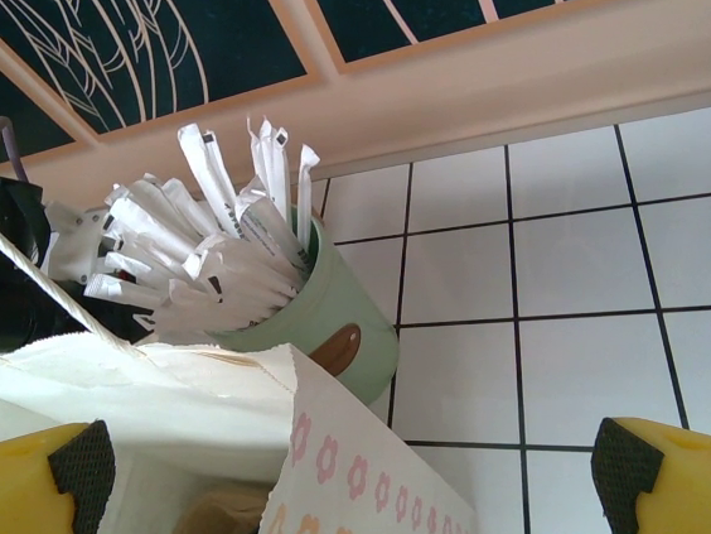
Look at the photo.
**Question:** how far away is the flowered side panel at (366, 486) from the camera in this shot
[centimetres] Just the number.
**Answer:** 17.7

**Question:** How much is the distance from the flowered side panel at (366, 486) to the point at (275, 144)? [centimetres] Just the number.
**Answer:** 20.3

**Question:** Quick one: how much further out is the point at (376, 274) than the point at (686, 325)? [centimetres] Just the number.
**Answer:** 12.7

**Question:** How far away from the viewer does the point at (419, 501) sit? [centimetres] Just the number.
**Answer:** 22.8

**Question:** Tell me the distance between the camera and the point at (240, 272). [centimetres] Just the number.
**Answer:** 25.5

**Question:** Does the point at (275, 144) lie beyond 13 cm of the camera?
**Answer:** Yes

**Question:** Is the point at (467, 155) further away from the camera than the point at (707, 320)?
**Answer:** Yes

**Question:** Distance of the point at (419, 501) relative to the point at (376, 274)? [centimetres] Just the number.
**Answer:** 27.4

